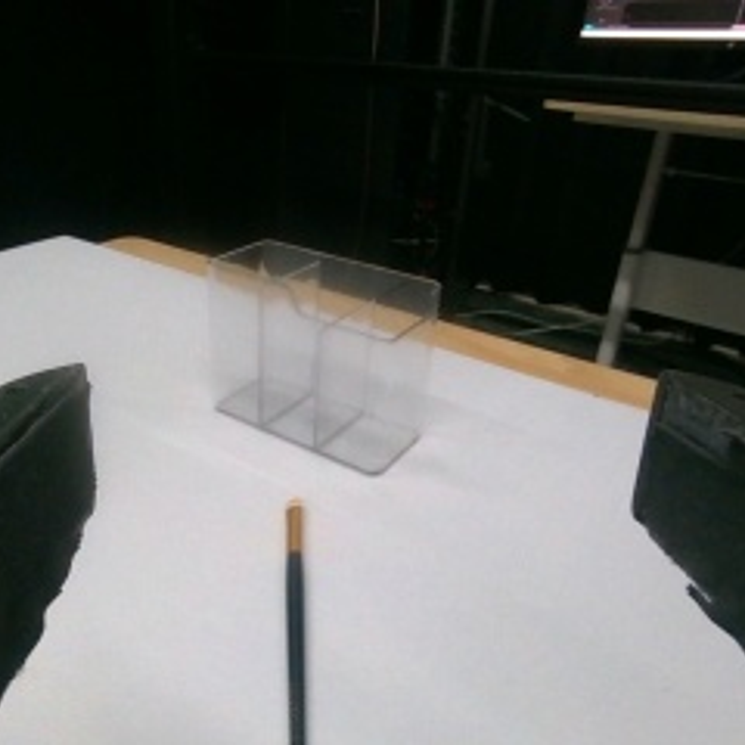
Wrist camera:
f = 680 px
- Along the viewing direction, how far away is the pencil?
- 0.290 m or so.
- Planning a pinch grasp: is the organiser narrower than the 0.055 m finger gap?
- Nope
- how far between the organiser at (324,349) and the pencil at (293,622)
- Somewhere around 0.147 m.
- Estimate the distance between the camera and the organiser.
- Roughly 0.373 m.
